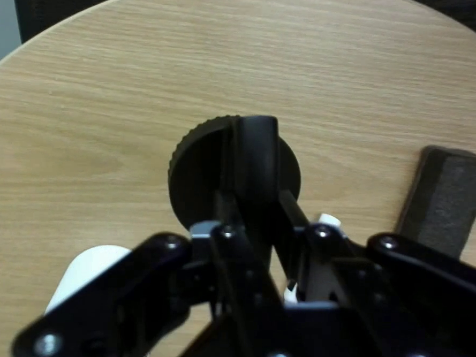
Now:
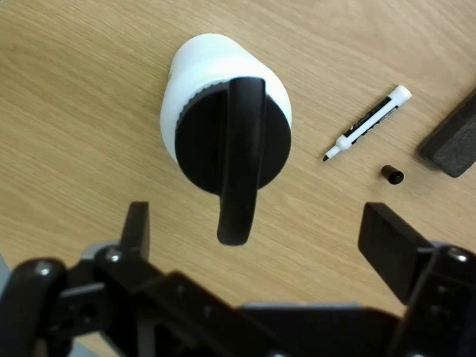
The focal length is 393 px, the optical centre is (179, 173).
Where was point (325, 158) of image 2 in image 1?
hidden
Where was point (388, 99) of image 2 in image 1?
hidden
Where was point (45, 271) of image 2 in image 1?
on the gripper
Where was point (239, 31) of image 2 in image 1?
[116, 233]
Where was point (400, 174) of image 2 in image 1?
hidden
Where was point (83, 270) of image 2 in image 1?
on the gripper
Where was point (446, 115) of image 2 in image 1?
[396, 218]
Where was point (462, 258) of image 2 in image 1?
on the gripper
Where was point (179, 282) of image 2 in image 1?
on the gripper
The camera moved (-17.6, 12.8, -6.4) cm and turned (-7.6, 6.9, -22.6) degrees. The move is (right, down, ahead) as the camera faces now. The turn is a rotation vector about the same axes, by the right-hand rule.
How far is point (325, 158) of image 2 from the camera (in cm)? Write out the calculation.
Same point in image 1: hidden, so can't triangulate
Estimated depth ≈ 48.0 cm
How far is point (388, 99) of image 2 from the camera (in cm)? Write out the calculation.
Same point in image 1: hidden, so can't triangulate
Estimated depth ≈ 44.7 cm
